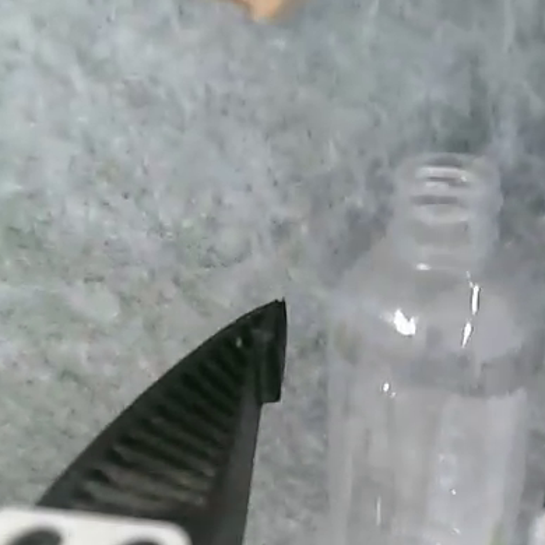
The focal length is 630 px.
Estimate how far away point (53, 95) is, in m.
0.13
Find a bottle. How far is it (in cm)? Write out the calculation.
Pixel: (429, 362)
Opposite edges: (328, 355), (530, 358)
Size in pixels = √((530 - 328)² + (358 - 355)²) = 202 px
True size ≈ 4.8 cm
Distance from the camera = focal length · true size / size in pixels = 630 · 4.8 / 202 = 15.0 cm
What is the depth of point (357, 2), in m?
0.12
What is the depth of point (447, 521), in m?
0.17
